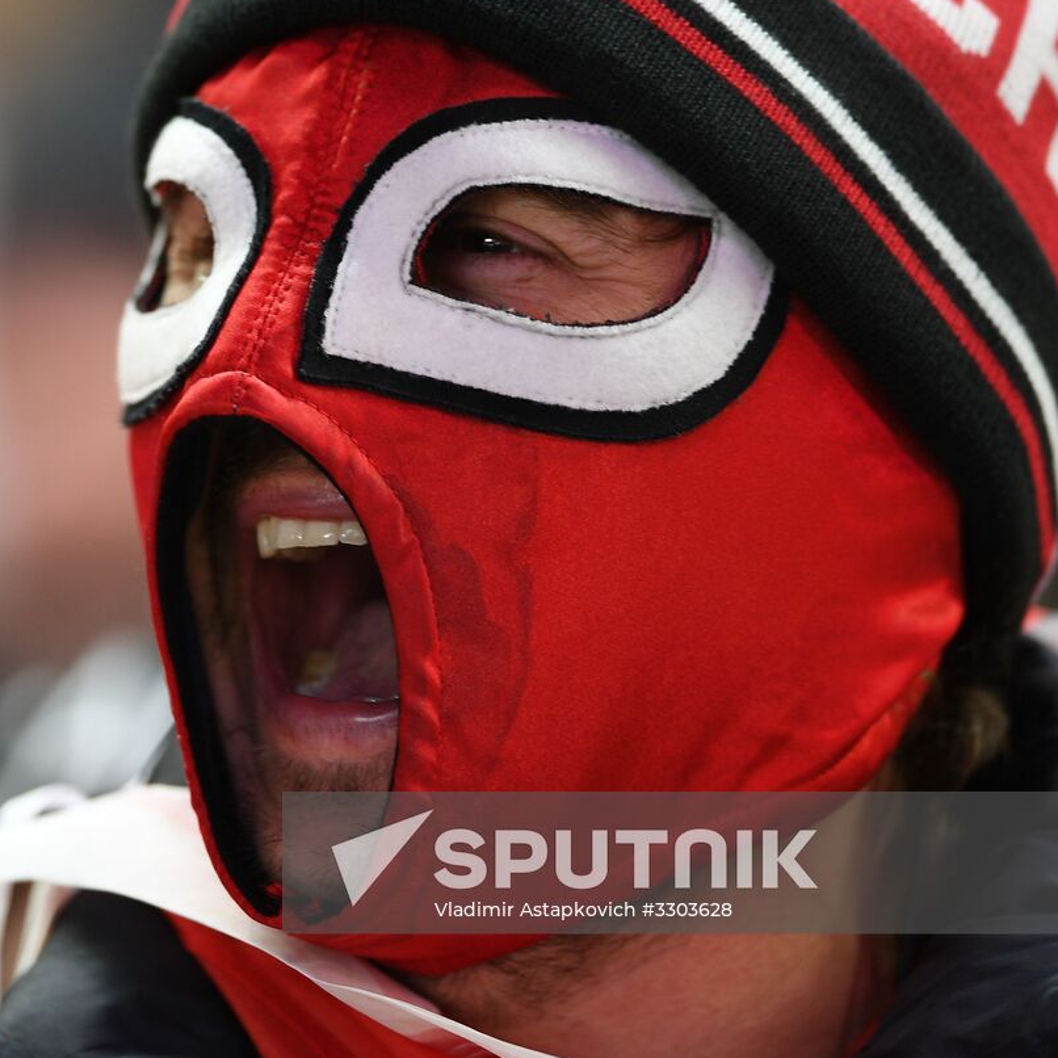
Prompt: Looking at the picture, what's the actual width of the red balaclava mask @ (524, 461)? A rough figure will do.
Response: Approximately 9 inches

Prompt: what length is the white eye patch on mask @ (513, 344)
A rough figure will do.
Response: Approximately 4 inches

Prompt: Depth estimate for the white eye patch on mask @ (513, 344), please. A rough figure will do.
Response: Approximately 24 inches

